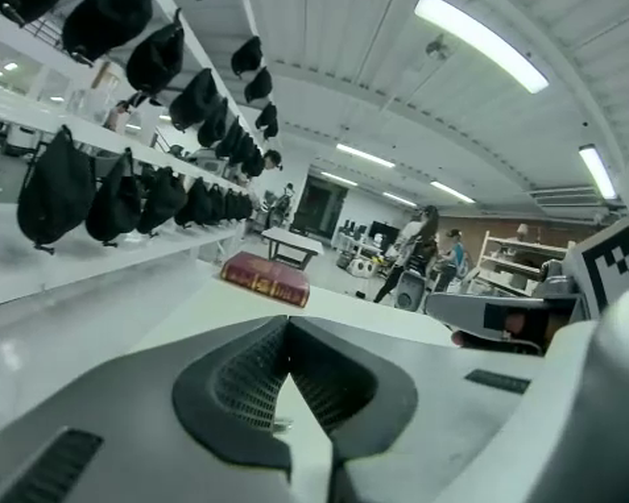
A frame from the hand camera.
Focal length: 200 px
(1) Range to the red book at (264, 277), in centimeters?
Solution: 46.9 centimeters
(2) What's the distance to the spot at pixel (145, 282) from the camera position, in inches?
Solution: 44.7 inches
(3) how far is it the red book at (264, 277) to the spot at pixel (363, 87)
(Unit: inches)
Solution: 115.3 inches
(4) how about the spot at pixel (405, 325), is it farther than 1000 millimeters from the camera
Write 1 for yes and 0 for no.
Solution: 0
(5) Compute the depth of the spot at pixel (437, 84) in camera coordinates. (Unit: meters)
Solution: 1.664 meters
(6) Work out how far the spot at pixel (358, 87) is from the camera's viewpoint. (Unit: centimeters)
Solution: 213.3 centimeters
